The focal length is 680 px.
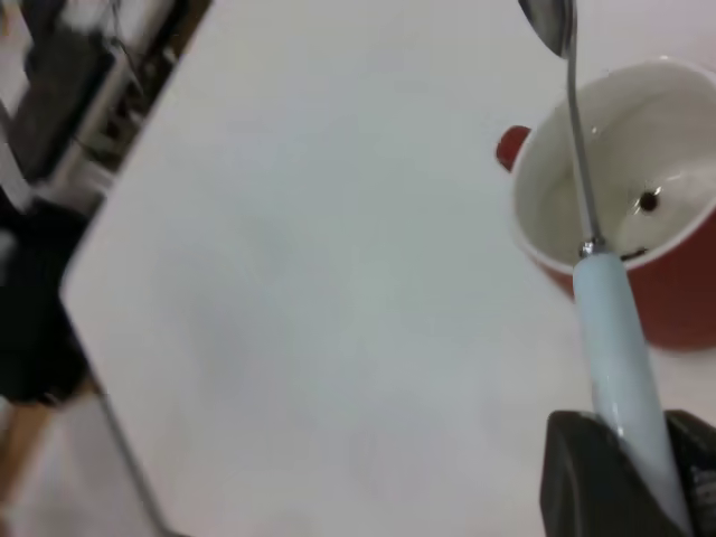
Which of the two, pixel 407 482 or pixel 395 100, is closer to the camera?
pixel 407 482

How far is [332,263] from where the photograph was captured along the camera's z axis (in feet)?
1.440

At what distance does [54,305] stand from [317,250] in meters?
1.274

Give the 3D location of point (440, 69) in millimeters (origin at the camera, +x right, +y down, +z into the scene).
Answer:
(55, -128, 427)

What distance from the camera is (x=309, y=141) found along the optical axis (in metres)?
0.503

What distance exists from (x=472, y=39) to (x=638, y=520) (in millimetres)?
375

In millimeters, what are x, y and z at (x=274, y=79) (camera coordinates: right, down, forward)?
(-65, -163, 570)

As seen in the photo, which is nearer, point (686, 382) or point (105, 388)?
point (686, 382)

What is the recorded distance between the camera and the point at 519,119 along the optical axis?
0.368 meters

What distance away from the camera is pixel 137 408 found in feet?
1.822

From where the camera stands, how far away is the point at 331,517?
0.374m

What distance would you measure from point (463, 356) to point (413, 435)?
49 mm

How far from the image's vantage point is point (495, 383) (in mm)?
327

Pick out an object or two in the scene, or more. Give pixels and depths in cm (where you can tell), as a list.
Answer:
- red cup [637, 224]: 26.6 cm
- spoon [587, 224]

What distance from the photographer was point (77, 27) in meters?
1.253

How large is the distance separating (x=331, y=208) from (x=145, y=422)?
233 millimetres

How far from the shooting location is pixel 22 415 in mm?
1740
